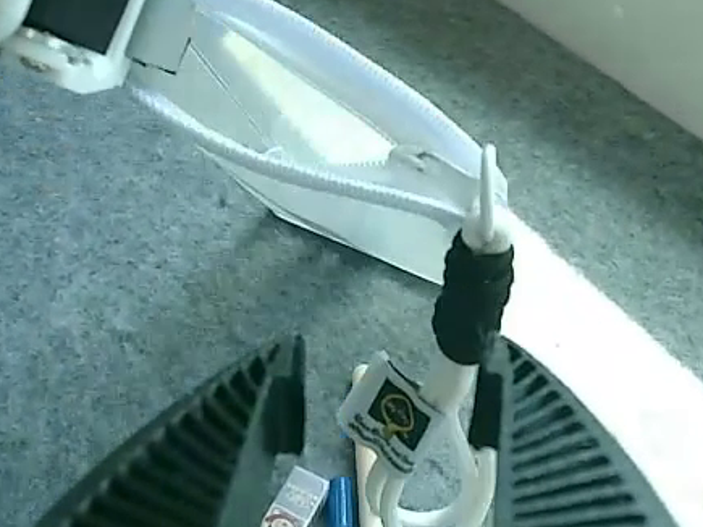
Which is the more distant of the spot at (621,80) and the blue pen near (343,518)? That's the spot at (621,80).
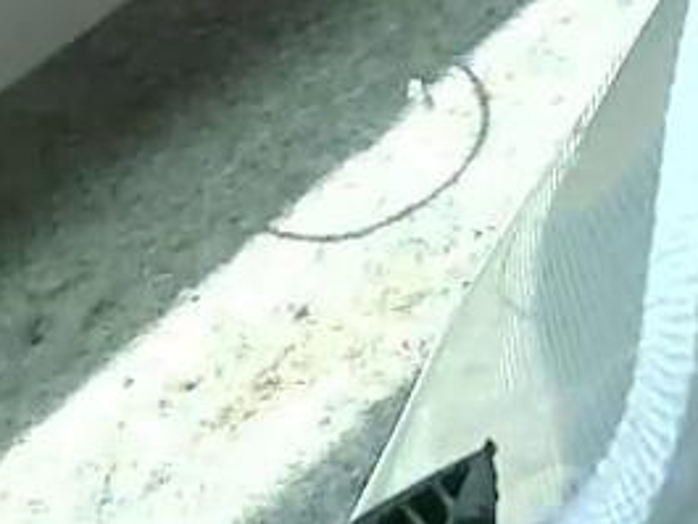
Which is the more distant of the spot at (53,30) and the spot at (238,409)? That's the spot at (53,30).
